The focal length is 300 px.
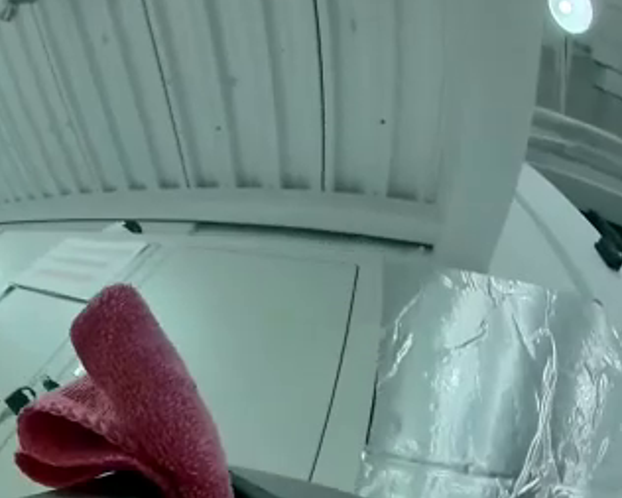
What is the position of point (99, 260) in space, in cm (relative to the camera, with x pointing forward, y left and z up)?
(38.6, 32.3, -0.5)

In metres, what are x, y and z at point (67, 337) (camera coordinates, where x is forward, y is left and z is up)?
(0.249, 0.272, -0.092)

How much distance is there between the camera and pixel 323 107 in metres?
1.303

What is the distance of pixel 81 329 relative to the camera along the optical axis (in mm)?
64

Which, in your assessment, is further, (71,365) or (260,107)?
(260,107)

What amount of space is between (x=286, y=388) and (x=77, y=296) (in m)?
0.308

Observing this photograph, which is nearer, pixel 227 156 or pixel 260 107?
pixel 260 107

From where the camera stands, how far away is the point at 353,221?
133.5cm

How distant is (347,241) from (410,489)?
3.829 feet

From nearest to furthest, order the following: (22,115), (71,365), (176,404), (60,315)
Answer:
(176,404), (71,365), (60,315), (22,115)

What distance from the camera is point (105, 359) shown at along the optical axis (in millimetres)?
61

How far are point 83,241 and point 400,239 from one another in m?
1.172

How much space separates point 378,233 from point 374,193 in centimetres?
22.5

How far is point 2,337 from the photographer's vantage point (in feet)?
0.763

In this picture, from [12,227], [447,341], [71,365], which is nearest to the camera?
[71,365]

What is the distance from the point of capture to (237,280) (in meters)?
0.352

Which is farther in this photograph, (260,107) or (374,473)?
(260,107)

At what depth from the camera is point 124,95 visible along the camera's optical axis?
4.403 feet

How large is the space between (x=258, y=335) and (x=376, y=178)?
125.9 cm

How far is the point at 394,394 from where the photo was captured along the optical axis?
12.35 inches

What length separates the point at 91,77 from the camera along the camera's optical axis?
4.232ft

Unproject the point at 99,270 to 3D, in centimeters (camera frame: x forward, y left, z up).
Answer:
(36.3, 30.6, -2.0)

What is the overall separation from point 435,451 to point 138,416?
308mm
